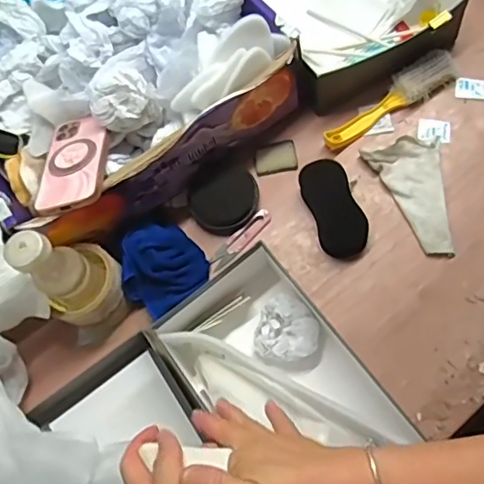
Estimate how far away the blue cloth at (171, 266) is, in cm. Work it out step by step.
Edges: (127, 298), (196, 244)
Physical span across the view ≈ 11.0 cm
Span in pixels = √((196 − 127)² + (298 − 244)²) = 88 px
Focal length ≈ 540 px
Depth = focal length × physical span / span in pixels = 540 × 11.0 / 88 = 67.5 cm
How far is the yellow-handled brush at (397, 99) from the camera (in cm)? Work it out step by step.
Edges: (324, 141), (452, 59)
Physical span across the view ≈ 22.1 cm
Span in pixels = √((452 − 324)² + (141 − 59)²) = 152 px
Depth = focal length × physical span / span in pixels = 540 × 22.1 / 152 = 78.5 cm
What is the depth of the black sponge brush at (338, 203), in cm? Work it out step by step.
Edges: (315, 160), (354, 258)
Physical span across the view ≈ 14.0 cm
Span in pixels = √((354 − 315)² + (258 − 160)²) = 105 px
Depth = focal length × physical span / span in pixels = 540 × 14.0 / 105 = 72.0 cm
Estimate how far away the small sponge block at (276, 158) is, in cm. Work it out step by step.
Edges: (254, 162), (297, 154)
Physical span across the view ≈ 6.2 cm
Span in pixels = √((297 − 254)² + (162 − 154)²) = 44 px
Depth = focal length × physical span / span in pixels = 540 × 6.2 / 44 = 76.1 cm
